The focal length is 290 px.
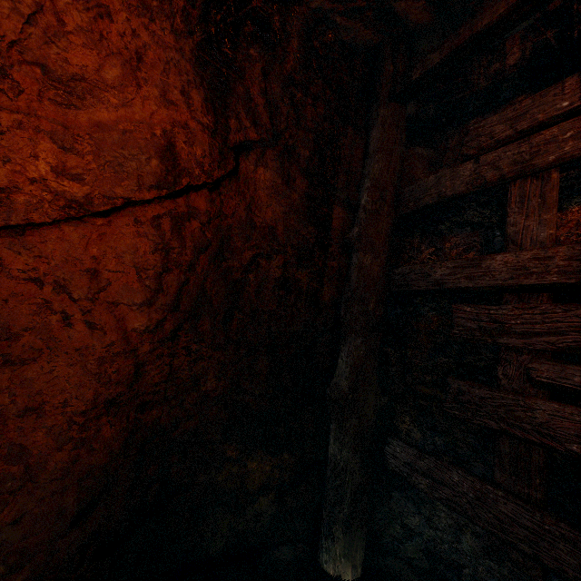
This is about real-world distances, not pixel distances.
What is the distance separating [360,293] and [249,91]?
190 cm

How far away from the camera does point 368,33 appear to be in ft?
8.84

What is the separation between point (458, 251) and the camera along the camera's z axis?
2.38 meters

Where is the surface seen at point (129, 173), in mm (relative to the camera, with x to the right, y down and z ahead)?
(-932, -674, 1680)

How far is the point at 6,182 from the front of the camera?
1.47 metres

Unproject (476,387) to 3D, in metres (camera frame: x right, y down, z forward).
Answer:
(1.13, 0.59, 1.77)

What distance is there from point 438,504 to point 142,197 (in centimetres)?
322

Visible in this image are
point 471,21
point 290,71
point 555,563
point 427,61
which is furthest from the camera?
point 290,71

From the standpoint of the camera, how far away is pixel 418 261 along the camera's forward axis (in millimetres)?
2627

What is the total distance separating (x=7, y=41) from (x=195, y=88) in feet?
3.13

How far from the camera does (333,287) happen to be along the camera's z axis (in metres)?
2.68

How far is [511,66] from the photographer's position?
249 centimetres

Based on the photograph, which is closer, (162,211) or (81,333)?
(81,333)

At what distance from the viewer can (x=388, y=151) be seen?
8.38 feet

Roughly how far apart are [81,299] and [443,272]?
2275 mm

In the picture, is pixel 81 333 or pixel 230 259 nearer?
pixel 81 333

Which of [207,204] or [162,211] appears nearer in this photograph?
[162,211]

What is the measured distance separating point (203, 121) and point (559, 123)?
2.18 meters

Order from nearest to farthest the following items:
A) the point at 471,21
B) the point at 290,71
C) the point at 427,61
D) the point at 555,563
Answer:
the point at 555,563 → the point at 471,21 → the point at 427,61 → the point at 290,71

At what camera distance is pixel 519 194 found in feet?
5.90

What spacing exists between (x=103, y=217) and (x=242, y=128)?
1317 millimetres

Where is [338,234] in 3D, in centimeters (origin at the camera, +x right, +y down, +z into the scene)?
(45, -53, 275)

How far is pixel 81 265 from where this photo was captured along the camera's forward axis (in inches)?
61.4
